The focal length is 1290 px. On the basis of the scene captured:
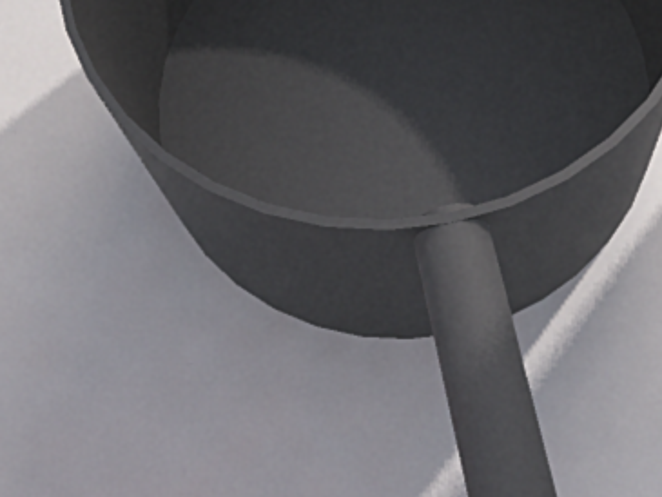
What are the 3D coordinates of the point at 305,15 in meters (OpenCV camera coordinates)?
(-0.010, -0.092, 0.509)

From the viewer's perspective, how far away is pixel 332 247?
1.223 ft

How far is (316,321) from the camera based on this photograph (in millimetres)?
461

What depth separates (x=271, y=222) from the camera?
0.37 m

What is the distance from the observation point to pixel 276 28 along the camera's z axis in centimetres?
50.9

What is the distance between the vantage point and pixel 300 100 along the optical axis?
49.6 cm

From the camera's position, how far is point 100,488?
455mm

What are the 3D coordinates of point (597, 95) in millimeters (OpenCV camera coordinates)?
(102, -59, 484)

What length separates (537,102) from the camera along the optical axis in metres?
0.49

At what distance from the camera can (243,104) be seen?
498mm
